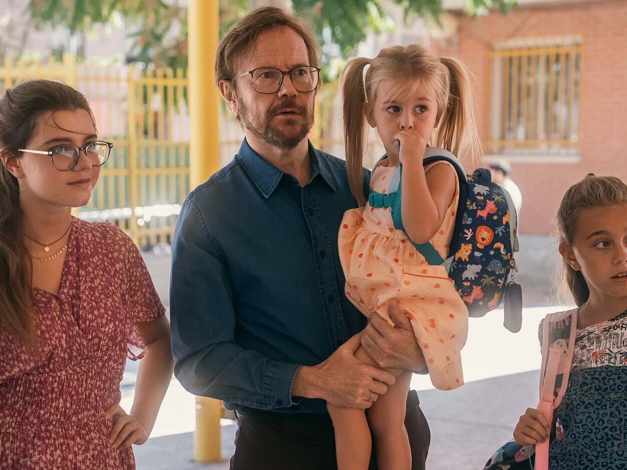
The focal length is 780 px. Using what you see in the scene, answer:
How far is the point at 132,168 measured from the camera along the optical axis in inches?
349

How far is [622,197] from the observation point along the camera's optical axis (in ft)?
7.31

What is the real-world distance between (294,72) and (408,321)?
0.77 m

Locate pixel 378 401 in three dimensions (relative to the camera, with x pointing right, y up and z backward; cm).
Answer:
(18, -46, -217)

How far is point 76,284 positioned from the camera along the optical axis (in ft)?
6.81

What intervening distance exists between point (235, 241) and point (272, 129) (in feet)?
1.09

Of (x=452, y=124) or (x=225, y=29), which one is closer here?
(x=452, y=124)

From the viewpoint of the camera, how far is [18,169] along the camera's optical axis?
6.63 ft

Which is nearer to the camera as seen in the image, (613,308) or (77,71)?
(613,308)

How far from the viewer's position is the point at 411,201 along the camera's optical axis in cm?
206

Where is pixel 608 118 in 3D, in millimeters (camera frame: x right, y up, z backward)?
(4551, 1807, -12058)

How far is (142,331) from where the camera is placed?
231cm

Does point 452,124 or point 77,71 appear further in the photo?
point 77,71

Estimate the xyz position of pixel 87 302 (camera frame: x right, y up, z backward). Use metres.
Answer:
(-0.59, -0.18, -2.07)

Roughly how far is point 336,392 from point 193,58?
266 centimetres

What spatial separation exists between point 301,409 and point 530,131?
453 inches

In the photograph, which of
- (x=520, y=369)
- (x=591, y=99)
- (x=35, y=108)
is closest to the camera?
(x=35, y=108)

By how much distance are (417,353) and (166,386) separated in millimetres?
768

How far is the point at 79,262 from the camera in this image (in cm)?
211

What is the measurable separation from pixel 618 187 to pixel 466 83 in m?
0.53

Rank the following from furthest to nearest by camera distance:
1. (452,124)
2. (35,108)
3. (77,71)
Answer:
(77,71), (452,124), (35,108)

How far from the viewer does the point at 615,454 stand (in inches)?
84.3

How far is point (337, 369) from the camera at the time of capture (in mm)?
2056
